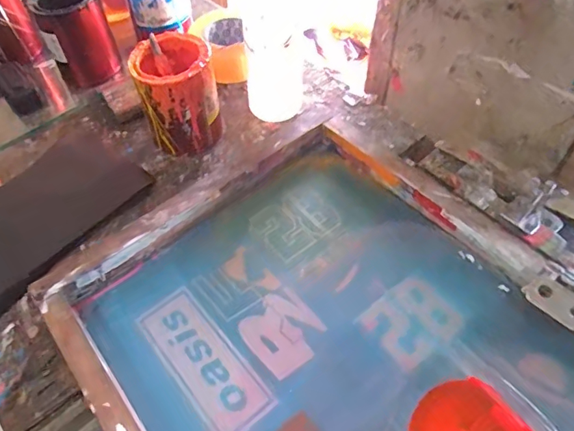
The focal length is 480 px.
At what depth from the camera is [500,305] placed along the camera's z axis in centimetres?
54.5

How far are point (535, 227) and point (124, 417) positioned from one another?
0.470m

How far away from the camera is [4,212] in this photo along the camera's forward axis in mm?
628

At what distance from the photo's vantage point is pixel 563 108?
614 millimetres

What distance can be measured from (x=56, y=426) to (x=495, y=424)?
1.400ft

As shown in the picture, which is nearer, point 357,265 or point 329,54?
point 357,265

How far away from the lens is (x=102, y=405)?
1.432ft

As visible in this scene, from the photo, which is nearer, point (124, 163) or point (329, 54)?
point (124, 163)

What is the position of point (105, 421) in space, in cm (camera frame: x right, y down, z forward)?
(-16.6, 18.8, 42.8)

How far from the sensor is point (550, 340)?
1.717 feet

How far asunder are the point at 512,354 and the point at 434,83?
401 millimetres

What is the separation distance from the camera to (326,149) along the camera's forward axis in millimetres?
685

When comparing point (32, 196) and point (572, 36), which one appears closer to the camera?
point (572, 36)

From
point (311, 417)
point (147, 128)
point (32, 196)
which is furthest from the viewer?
point (147, 128)

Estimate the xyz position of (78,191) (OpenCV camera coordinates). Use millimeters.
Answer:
(-306, -35, 674)

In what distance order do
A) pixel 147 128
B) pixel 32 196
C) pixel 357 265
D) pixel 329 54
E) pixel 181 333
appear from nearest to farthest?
pixel 181 333 → pixel 357 265 → pixel 32 196 → pixel 147 128 → pixel 329 54

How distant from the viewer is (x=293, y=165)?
2.181 feet

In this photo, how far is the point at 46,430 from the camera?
1.541 ft

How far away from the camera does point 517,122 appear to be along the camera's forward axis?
67.4 centimetres

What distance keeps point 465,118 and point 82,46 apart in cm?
62.2

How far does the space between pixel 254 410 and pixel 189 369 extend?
77 millimetres

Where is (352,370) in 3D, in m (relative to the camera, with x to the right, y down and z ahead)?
(0.065, 0.157, 0.500)

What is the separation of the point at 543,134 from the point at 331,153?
0.273m
